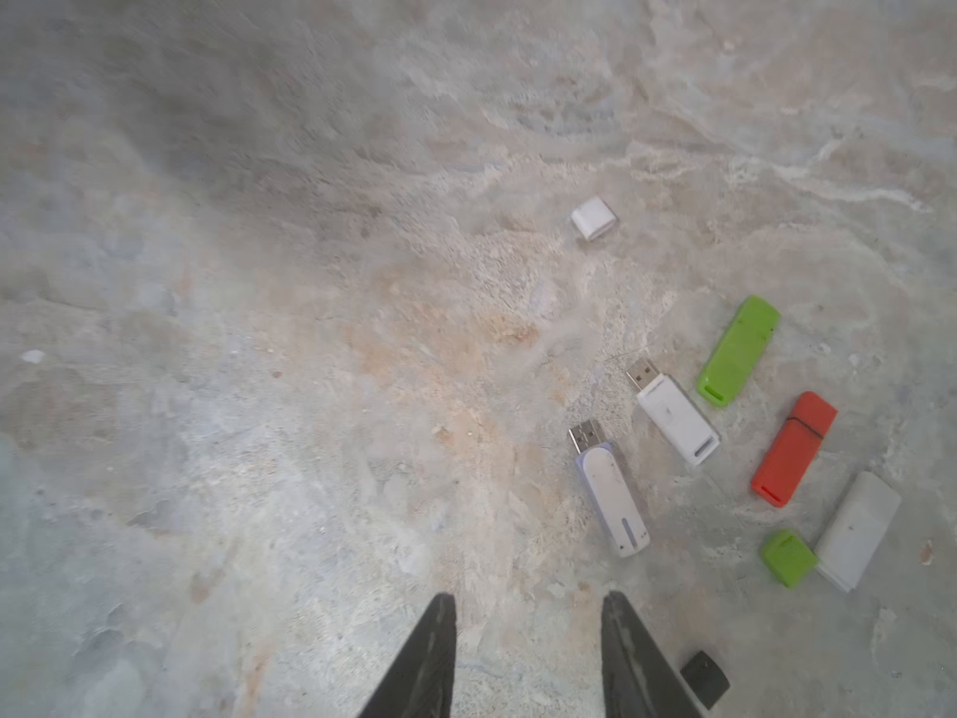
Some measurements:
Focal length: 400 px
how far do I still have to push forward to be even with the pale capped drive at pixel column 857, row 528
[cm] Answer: 8.6 cm
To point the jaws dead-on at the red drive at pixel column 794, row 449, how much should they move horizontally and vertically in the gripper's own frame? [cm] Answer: 13.1 cm right and 3.0 cm down
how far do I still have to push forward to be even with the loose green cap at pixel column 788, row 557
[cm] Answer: 7.4 cm
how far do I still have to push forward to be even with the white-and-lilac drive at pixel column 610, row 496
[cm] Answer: 8.2 cm
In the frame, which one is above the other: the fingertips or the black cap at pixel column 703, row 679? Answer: the fingertips
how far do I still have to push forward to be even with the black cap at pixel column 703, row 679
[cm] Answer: 4.4 cm
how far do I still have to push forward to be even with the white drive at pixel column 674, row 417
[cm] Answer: 10.9 cm
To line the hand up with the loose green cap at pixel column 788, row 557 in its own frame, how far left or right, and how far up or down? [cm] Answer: 12.2 cm right and 6.7 cm down
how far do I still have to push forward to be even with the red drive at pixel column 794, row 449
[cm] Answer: 10.3 cm
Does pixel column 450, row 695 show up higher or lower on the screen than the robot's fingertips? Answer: lower
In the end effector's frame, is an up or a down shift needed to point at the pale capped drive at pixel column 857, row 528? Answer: down
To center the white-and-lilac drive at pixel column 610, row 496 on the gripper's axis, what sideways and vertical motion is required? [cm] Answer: 3.7 cm right and 4.1 cm down
